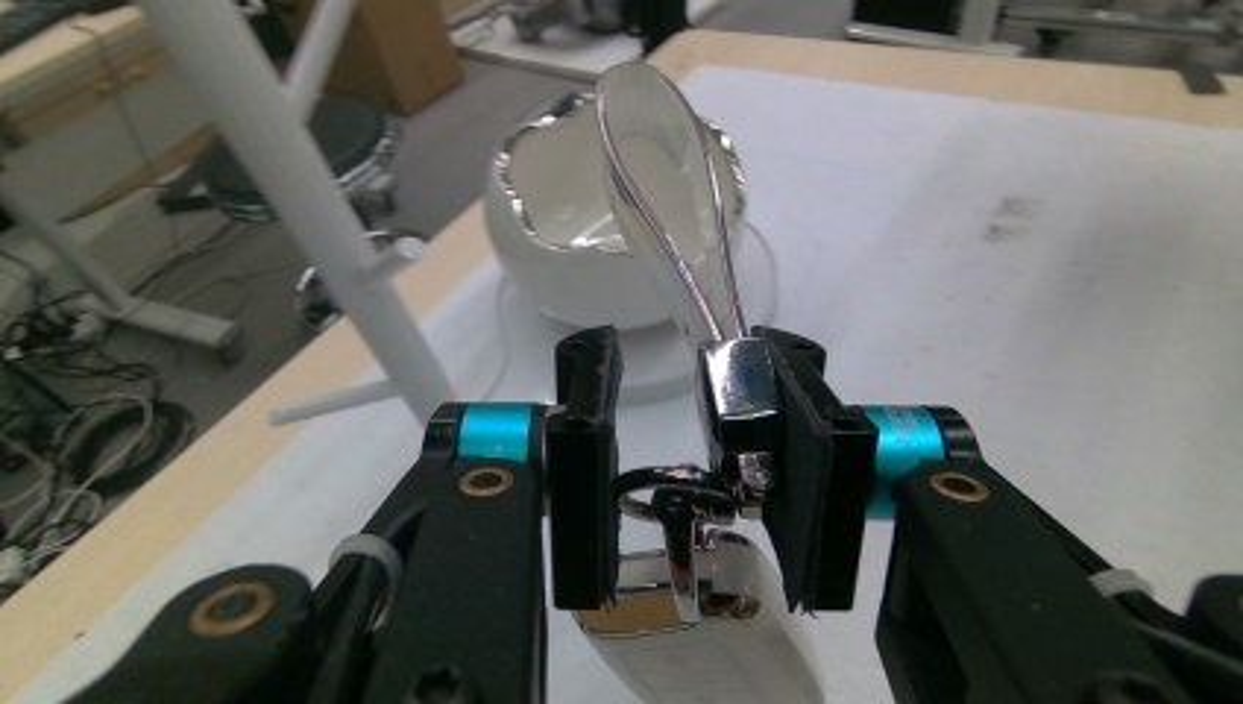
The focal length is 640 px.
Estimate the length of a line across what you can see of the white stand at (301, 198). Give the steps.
Real span ≈ 1.9 cm
Edges: (279, 213), (334, 178)
Span in the image = √((334 − 279)² + (213 − 178)²) = 65 px
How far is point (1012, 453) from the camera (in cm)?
28.5
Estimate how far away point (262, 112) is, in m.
0.170
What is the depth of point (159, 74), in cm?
151.3
